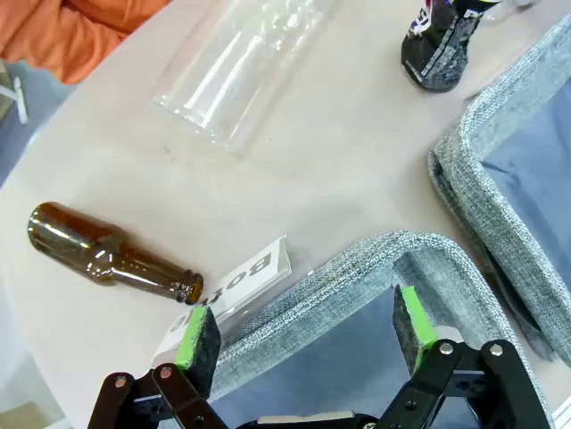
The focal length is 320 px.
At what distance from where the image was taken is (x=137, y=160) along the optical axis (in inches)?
11.02

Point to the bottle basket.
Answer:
(357, 258)

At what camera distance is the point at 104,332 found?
0.269m

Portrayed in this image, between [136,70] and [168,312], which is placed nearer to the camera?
[168,312]

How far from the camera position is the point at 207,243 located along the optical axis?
26.1cm

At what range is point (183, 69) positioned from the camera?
11.13 inches

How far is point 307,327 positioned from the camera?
0.766ft

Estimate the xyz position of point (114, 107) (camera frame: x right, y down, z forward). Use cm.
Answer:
(-17.9, -11.7, 29.2)

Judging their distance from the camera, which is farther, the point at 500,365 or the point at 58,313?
the point at 58,313

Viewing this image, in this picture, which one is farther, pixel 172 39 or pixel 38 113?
pixel 38 113

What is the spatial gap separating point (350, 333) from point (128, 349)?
0.662 feet

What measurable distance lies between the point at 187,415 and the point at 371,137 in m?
0.231

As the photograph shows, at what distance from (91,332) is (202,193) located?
18.4 centimetres

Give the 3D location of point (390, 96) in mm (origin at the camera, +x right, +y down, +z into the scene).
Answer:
(87, -102, 248)

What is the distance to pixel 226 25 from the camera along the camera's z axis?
0.923ft

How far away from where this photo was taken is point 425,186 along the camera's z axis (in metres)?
0.238

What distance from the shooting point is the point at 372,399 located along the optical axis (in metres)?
0.222

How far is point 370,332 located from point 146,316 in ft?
0.629
